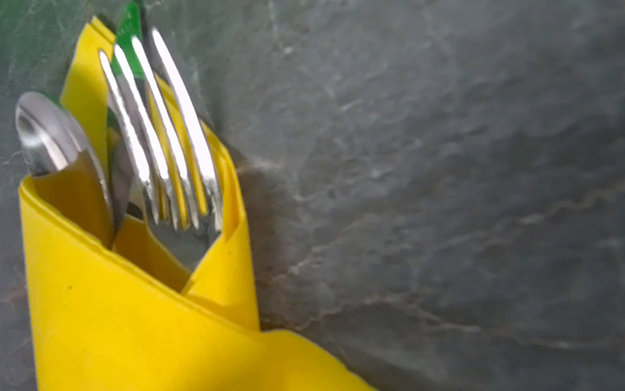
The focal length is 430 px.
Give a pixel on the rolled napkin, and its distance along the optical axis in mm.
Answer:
(154, 341), 84 mm

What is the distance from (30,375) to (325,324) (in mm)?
121

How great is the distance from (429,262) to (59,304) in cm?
8.1

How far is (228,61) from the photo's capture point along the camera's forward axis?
0.096m

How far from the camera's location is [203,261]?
0.284 ft

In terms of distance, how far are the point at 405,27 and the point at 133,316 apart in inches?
2.90

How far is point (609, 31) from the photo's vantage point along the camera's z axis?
7.2 cm

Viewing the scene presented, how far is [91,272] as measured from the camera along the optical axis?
0.087 metres

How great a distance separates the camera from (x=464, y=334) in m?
0.079

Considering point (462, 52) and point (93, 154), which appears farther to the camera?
point (93, 154)

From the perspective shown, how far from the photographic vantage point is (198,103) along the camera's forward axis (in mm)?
100

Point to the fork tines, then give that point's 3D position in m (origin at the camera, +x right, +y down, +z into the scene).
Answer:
[167,143], at (-0.035, -0.012, 0.098)

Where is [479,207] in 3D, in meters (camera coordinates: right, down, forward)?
(0.026, 0.002, 0.078)

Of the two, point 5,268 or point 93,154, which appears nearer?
point 93,154

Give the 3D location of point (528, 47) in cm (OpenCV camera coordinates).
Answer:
(3.1, -2.0, 7.5)

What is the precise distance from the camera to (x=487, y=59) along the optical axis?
0.254 ft

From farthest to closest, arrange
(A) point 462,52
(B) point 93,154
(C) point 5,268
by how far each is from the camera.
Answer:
(C) point 5,268 > (B) point 93,154 > (A) point 462,52

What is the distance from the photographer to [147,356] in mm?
84
